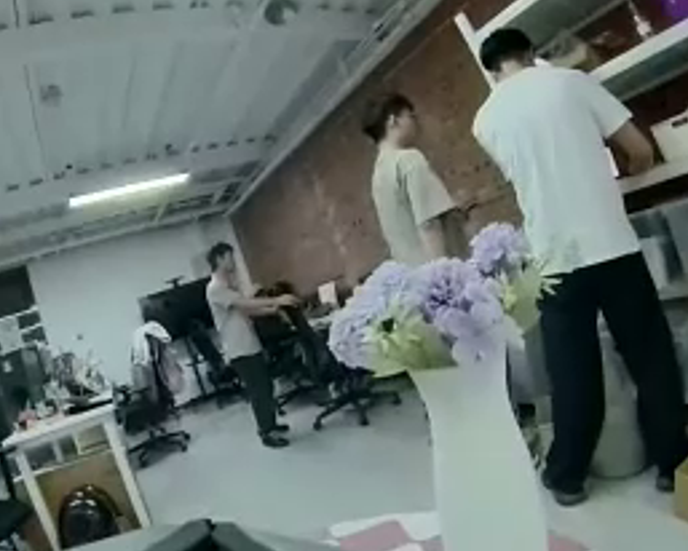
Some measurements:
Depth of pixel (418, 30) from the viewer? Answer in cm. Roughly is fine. 274
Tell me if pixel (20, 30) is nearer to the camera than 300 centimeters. Yes
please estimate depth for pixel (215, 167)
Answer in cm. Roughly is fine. 418
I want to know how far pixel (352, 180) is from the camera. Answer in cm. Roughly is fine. 368
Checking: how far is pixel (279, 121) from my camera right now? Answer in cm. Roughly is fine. 426
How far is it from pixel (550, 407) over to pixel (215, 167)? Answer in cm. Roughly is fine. 372
